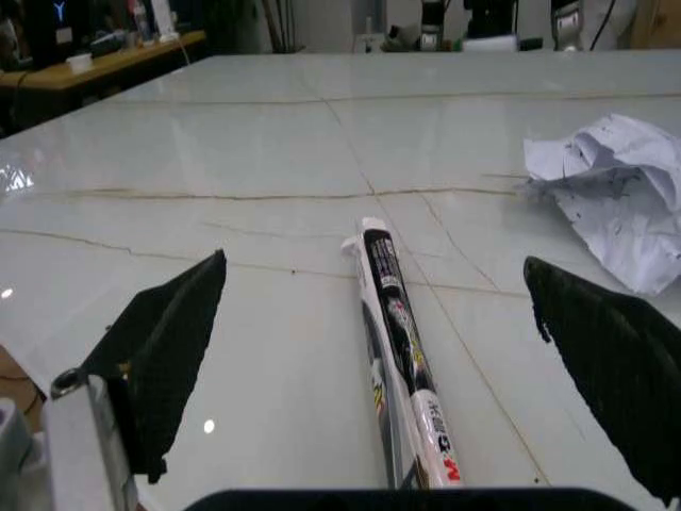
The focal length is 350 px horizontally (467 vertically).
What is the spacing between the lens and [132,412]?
0.070 meters

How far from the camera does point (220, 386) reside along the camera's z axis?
0.228 metres

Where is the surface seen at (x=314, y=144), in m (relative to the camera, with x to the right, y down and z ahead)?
(-0.033, -0.122, 0.488)

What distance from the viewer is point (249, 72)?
0.874 meters

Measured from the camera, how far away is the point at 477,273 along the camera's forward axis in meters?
0.265

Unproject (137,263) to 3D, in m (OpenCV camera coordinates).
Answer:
(-0.200, 0.003, 0.343)

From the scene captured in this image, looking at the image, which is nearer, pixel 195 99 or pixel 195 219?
pixel 195 219

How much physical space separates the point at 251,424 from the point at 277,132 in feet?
1.328

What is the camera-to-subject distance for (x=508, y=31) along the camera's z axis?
768mm

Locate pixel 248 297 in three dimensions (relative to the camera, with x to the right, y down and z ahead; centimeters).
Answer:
(-7.3, 2.4, 28.4)

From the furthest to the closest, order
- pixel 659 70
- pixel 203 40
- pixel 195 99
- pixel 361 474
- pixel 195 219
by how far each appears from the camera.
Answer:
pixel 203 40
pixel 195 99
pixel 659 70
pixel 195 219
pixel 361 474

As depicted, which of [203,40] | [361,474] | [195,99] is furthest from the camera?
[203,40]

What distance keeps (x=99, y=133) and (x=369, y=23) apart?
1561mm

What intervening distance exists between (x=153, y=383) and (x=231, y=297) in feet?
0.706

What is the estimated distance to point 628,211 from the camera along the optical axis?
25.0 cm

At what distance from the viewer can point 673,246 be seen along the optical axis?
8.87 inches

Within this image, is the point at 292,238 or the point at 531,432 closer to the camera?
the point at 531,432

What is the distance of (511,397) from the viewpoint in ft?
0.634

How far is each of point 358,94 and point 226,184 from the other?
0.984ft

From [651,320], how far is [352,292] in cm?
20.2

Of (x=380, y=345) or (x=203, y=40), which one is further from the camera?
(x=203, y=40)

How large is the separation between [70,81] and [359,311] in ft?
5.586

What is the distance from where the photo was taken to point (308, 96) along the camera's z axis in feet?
2.146
